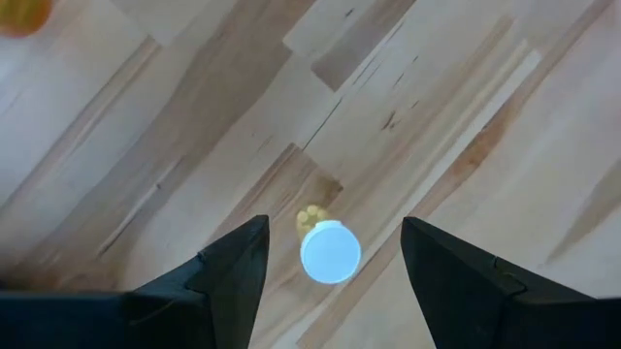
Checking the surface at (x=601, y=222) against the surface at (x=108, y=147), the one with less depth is the surface at (x=108, y=147).
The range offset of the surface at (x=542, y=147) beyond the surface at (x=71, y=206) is 33 mm.
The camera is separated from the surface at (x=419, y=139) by 208 mm.
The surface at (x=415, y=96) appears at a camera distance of 204 mm.
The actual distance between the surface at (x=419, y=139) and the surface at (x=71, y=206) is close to 221 mm.
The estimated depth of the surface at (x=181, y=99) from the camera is 187 mm.
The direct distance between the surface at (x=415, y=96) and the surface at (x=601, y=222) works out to 175 mm.
